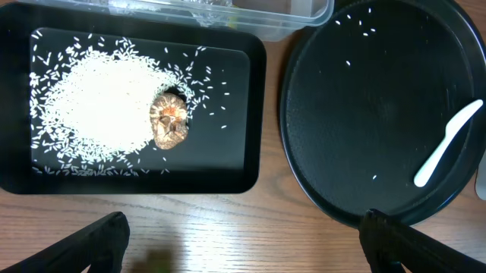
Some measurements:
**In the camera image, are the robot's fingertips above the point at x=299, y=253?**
yes

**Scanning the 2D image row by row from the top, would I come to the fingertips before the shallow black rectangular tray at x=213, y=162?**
no

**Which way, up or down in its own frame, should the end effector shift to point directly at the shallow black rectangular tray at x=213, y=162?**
down

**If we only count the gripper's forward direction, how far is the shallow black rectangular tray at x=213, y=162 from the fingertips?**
0.20 metres

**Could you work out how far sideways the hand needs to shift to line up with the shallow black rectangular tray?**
left: 0.04 metres

